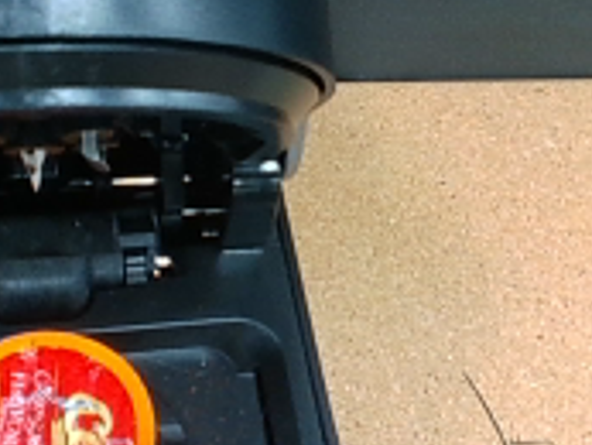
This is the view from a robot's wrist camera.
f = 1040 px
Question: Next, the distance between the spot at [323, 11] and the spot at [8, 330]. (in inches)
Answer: About 4.0 inches apart.

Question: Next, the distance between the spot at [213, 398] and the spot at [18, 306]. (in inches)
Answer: About 1.9 inches apart.

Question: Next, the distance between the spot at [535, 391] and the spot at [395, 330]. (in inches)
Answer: About 3.0 inches apart.

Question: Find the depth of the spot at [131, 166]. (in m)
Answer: 0.244 metres or so.

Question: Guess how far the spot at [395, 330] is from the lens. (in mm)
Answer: The camera is 553 millimetres from the spot at [395, 330].

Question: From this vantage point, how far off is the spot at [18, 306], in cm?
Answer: Estimated at 21.8 centimetres.

